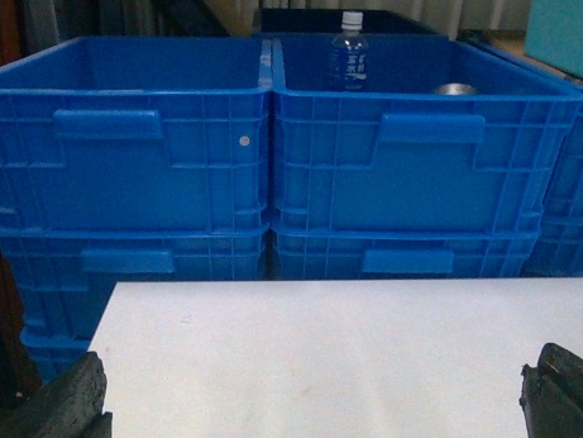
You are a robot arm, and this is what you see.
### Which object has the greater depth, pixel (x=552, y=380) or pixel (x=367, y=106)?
pixel (x=367, y=106)

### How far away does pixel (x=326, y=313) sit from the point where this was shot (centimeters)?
53.4 cm

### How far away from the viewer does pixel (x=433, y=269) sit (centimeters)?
59.3 cm

